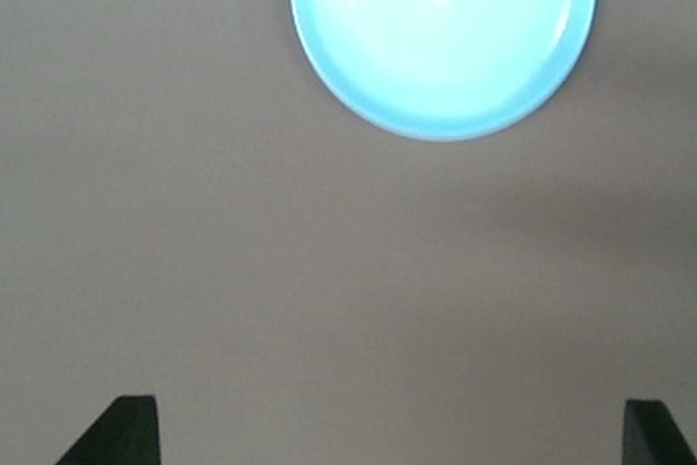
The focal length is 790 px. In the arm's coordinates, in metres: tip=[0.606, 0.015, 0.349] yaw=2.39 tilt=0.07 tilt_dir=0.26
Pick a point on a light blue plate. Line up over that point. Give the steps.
Light blue plate: pixel (456, 63)
Spot straight below the gripper: (446, 159)
Offset right in the picture ~ 0.007 m
Offset up in the picture ~ 0.063 m
Picture right, in the arm's axes = (cos(yaw), sin(yaw)) = (cos(2.39), sin(2.39)) = (-0.731, 0.683)
Picture up, in the arm's axes = (-sin(yaw), cos(yaw)) = (-0.683, -0.731)
Move = offset right * picture right + offset up * picture up = 0.007 * (-0.731, 0.683) + 0.063 * (-0.683, -0.731) = (-0.048, -0.041) m
New position = tip + move = (0.606, 0.015) + (-0.048, -0.041) = (0.558, -0.026) m
Distance to move = sqrt((-0.048)**2 + (-0.041)**2) = 0.063 m
Lined up to begin with (within 0.02 m)? 0.063 >= 0.02, so no
